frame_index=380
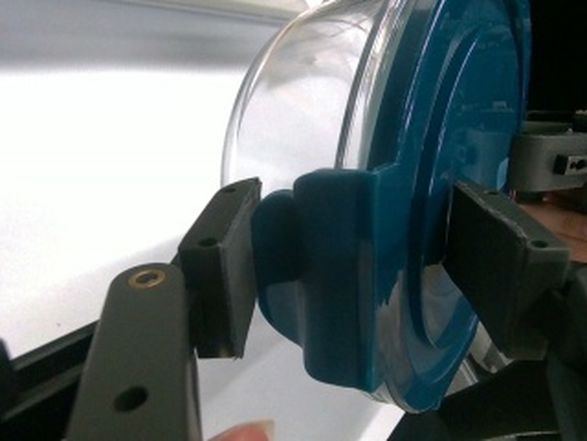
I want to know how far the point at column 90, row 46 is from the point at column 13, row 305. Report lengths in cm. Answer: 13.9 cm
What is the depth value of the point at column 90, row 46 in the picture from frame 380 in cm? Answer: 21.9 cm
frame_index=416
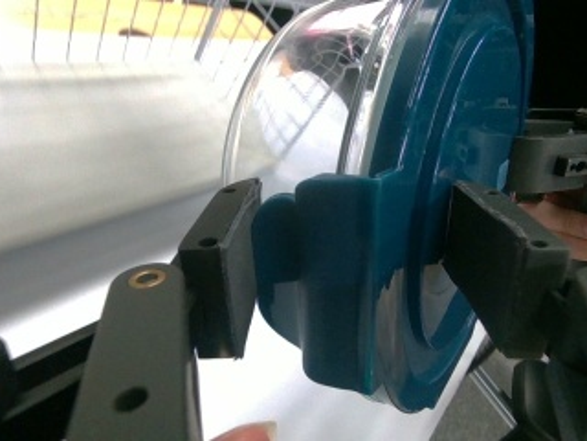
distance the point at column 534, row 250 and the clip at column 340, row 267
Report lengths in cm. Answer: 4.1 cm
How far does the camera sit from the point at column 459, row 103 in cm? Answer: 11.3 cm
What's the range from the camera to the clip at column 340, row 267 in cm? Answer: 9.2 cm
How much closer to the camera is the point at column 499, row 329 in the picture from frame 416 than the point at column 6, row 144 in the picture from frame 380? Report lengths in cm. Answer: 9.0 cm
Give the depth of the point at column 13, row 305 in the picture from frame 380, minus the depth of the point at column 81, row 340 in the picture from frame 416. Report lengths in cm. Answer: 7.6 cm
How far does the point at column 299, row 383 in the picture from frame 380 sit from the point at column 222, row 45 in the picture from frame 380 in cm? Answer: 22.8 cm
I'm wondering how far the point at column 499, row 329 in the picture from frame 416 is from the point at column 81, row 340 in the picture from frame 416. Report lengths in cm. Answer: 8.5 cm
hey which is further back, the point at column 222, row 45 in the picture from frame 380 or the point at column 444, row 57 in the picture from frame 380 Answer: The point at column 222, row 45 in the picture from frame 380
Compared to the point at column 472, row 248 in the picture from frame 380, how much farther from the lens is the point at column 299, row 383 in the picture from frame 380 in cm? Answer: 10.9 cm
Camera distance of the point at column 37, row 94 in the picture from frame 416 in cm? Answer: 33.0 cm
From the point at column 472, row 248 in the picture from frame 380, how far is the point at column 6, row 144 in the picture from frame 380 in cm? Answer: 18.4 cm
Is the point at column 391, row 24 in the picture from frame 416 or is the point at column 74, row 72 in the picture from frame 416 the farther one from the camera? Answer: The point at column 74, row 72 in the picture from frame 416
